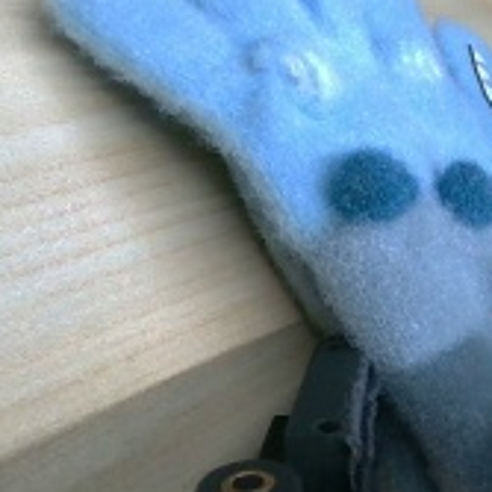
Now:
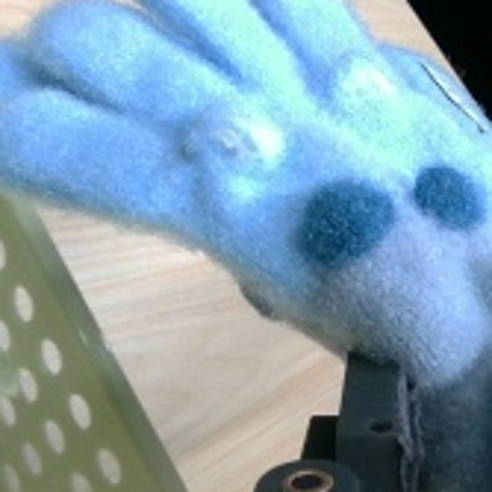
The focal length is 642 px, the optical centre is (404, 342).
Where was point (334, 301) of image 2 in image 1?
moved
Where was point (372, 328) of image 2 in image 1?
moved
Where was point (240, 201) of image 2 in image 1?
moved
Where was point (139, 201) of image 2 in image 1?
moved
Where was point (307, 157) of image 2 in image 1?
moved
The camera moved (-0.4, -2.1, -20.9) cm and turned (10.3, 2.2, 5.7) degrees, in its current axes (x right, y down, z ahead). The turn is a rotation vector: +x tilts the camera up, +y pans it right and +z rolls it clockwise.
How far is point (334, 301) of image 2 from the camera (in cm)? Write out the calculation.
In image 1: it moved, so can't triangulate
Depth by eye ≈ 8.2 cm
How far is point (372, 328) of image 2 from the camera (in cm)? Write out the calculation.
In image 1: it moved, so can't triangulate
Depth by eye ≈ 8.1 cm
